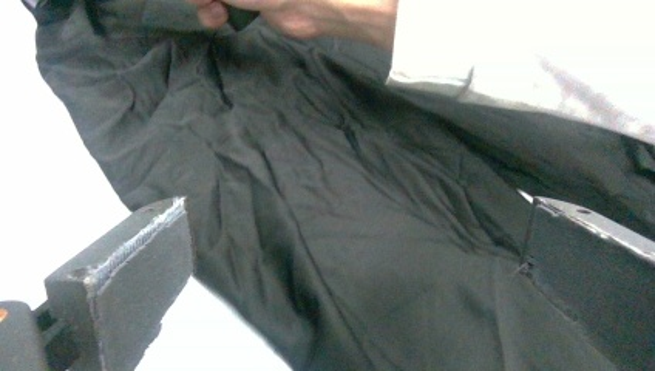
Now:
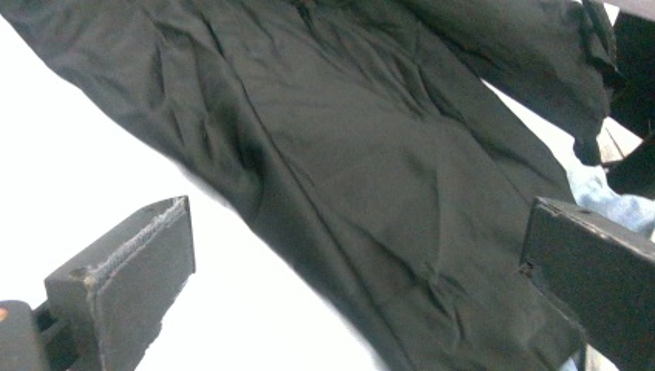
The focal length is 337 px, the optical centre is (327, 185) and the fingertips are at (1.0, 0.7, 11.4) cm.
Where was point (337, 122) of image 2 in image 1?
[388, 256]
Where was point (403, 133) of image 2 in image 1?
[457, 268]
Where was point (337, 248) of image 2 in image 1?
out of view
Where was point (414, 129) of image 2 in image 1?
[468, 262]
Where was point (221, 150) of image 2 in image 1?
[275, 294]
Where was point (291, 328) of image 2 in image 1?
out of view
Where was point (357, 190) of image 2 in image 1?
[413, 338]
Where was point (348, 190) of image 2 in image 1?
[403, 338]
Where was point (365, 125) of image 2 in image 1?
[417, 260]
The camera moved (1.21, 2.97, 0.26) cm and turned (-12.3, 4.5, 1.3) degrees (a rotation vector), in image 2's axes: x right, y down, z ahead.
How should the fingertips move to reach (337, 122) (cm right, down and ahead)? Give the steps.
Match in image 1: (388, 256)
Lens distortion: small
Corrected for the turn = (388, 256) rotated by (12.3, -4.5, -1.3) degrees = (361, 181)
Shift in y = 181 - 122 = 59 px
Pixels from centre = 181 - 185 = -4 px
Depth = (focal length * move down - pixels from centre * move ahead) / shift = (337 * 2.97 - (-4) * 0.26) / 59 = (1000.89 - (-1.04)) / 59 = 1001.93 / 59 = 17.0 cm
Right of the camera = (x - centre x) * depth / focal length = (337 - 327) * 17.0 / 337 = 0.5 cm
Down from the camera = (y - centre y) * depth / focal length = (122 - 185) * 17.0 / 337 = -3.2 cm
From the fingertips = (right, down, depth) - fingertips = (0.5, -3.2, 17.0) - (1.0, 0.7, 11.4) = (-0.5, -3.9, 5.6) cm
If I closed now, would that point be between the fingertips? no
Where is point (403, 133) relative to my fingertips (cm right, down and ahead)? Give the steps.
Match in image 1: (457, 268)
Lens distortion: small
Corrected for the turn = (457, 268) rotated by (12.3, -4.5, -1.3) degrees = (425, 190)
Shift in y = 190 - 133 = 57 px
Pixels from centre = 190 - 185 = 5 px
Depth = (focal length * move down - pixels from centre * move ahead) / shift = (337 * 2.97 - 5 * 0.26) / 57 = (1000.89 - 1.3) / 57 = 999.59 / 57 = 17.5 cm
Right of the camera = (x - centre x) * depth / focal length = (403 - 327) * 17.5 / 337 = 3.9 cm
Down from the camera = (y - centre y) * depth / focal length = (133 - 185) * 17.5 / 337 = -2.7 cm
From the fingertips = (right, down, depth) - fingertips = (3.9, -2.7, 17.5) - (1.0, 0.7, 11.4) = (2.9, -3.4, 6.1) cm
If I closed now, would that point be between the fingertips? no
